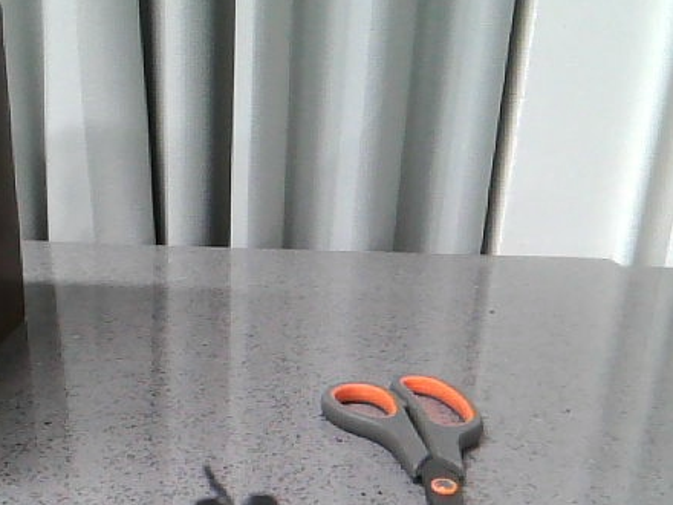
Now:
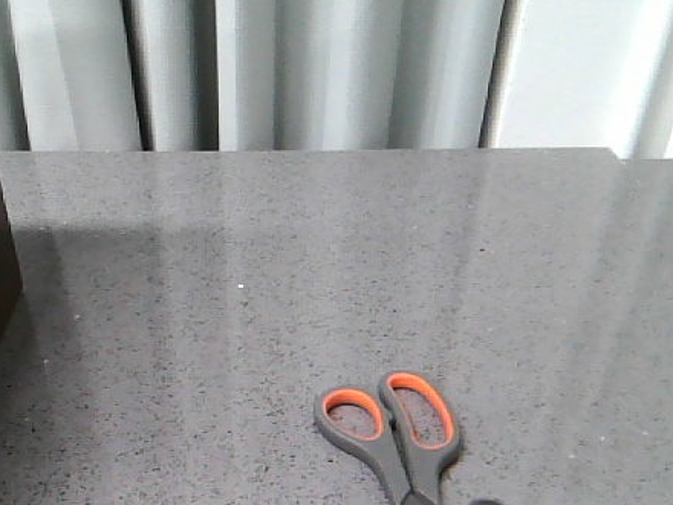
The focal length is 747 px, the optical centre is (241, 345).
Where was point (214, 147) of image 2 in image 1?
[225, 244]
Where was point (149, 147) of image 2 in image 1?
[162, 243]
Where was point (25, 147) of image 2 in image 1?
[43, 238]
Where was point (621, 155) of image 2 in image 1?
[622, 262]
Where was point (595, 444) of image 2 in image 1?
[631, 440]
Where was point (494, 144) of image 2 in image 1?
[496, 252]
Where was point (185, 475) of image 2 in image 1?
[180, 444]
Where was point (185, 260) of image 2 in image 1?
[192, 308]
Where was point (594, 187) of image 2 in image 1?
[598, 279]
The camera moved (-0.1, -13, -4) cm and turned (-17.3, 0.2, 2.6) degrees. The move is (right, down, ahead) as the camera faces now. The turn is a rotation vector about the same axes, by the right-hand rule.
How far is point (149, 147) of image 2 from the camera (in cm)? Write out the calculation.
In image 1: (162, 243)
Lens distortion: small
With the camera's turn undone = (162, 243) rotated by (17.3, -0.2, -2.6) degrees = (141, 0)
Parallax in y = 0 − 147 = -147 px
Pixels from centre = 0 − 345 = -345 px
Depth = (focal length × move down − pixels from centre × move ahead) / parallax = (747 × (-13) − (-345) × (-4)) / (-147) = (-9711 − 1380) / (-147) = -11091 / (-147) = 75.4 cm
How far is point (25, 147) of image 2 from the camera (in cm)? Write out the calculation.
In image 1: (43, 238)
Lens distortion: small
With the camera's turn undone = (43, 238) rotated by (17.3, -0.2, -2.6) degrees = (11, 0)
Parallax in y = 0 − 147 = -147 px
Pixels from centre = 0 − 345 = -345 px
Depth = (focal length × move down − pixels from centre × move ahead) / parallax = (747 × (-13) − (-345) × (-4)) / (-147) = (-9711 − 1380) / (-147) = -11091 / (-147) = 75.4 cm
